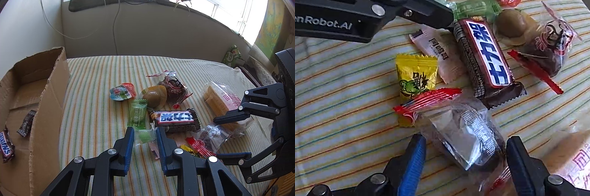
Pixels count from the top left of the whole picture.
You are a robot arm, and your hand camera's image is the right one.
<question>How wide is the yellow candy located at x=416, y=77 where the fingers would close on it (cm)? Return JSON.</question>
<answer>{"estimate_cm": 2.4}</answer>
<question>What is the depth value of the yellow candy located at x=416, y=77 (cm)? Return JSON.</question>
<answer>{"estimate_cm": 12.4}</answer>
